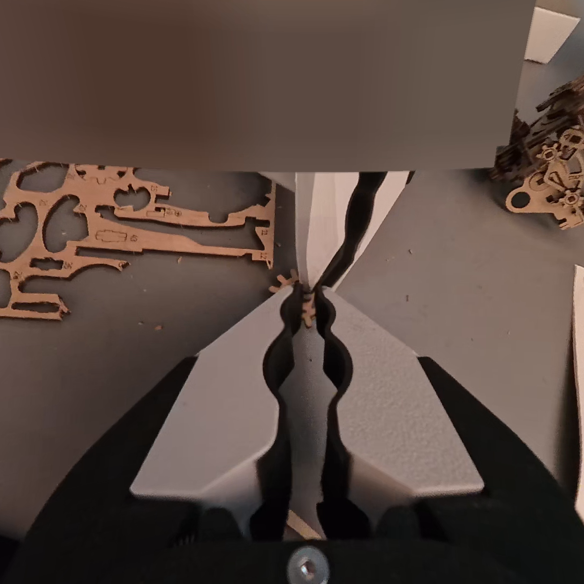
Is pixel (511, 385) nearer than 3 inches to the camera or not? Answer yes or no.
no

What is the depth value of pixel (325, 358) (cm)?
10.8 centimetres

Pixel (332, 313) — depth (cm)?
11.4 centimetres

